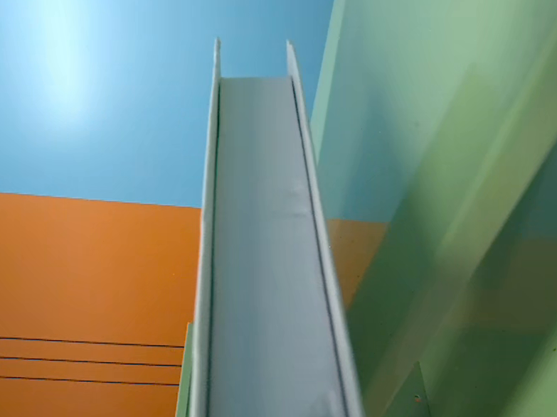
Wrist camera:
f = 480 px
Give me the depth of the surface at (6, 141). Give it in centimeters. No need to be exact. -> Approximately 43 cm.
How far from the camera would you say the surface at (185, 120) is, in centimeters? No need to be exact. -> Approximately 42 cm.
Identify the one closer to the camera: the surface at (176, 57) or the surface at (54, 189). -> The surface at (176, 57).
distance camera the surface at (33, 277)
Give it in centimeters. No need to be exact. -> Approximately 52 cm.
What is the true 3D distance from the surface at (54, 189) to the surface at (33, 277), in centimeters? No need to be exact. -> Approximately 12 cm.
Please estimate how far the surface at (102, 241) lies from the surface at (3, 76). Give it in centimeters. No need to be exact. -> Approximately 17 cm.
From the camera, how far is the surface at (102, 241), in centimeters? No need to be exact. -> Approximately 50 cm.
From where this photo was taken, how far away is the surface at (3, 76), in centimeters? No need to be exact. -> Approximately 40 cm.
